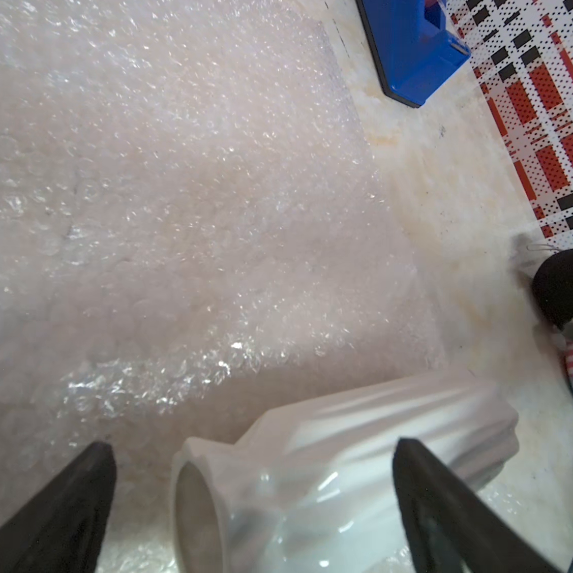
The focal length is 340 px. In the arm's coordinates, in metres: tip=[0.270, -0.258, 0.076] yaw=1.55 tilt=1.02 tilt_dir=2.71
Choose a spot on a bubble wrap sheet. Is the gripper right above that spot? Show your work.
Bubble wrap sheet: at (133, 262)
Where the gripper would land: (172, 449)
Gap right in the picture ≈ -0.028 m
Gap up in the picture ≈ 0.072 m
Picture right, in the arm's axes = (cos(yaw), sin(yaw)) = (cos(1.55), sin(1.55)) = (0.021, 1.000)
Picture up, in the arm's axes = (-sin(yaw), cos(yaw)) = (-1.000, 0.021)
Move = gap right × picture right + gap up × picture up = -0.028 × (0.021, 1.000) + 0.072 × (-1.000, 0.021) = (-0.073, -0.026) m
New position = tip + move = (0.270, -0.258) + (-0.073, -0.026) = (0.197, -0.284) m
Distance to move = √((-0.073)² + (-0.026)²) = 0.077 m
Lined up (within 0.02 m)? 0.077 ≥ 0.02, so no
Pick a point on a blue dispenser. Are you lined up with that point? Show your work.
Blue dispenser: at (418, 53)
Where the gripper would land: (172, 449)
Gap right in the picture ≈ 0.193 m
Gap up in the picture ≈ 0.310 m
Picture right, in the arm's axes = (cos(yaw), sin(yaw)) = (cos(1.55), sin(1.55)) = (0.021, 1.000)
Picture up, in the arm's axes = (-sin(yaw), cos(yaw)) = (-1.000, 0.021)
Move = gap right × picture right + gap up × picture up = 0.193 × (0.021, 1.000) + 0.310 × (-1.000, 0.021) = (-0.306, 0.200) m
New position = tip + move = (0.270, -0.258) + (-0.306, 0.200) = (-0.036, -0.058) m
Distance to move = √((-0.306)² + 0.200²) = 0.366 m
Lined up (within 0.02 m)? 0.366 ≥ 0.02, so no
